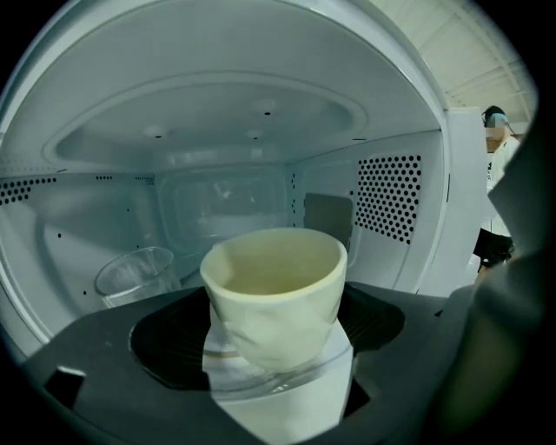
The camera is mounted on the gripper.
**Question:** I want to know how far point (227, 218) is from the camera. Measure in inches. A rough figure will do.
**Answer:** 11 inches

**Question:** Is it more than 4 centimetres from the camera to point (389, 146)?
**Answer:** yes

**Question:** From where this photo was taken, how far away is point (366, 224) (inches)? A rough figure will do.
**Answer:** 4 inches

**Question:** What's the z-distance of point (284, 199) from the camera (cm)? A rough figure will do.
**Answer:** 29 centimetres

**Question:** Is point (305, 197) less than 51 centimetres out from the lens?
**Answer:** yes

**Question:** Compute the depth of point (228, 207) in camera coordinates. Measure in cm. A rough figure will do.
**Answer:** 27 centimetres

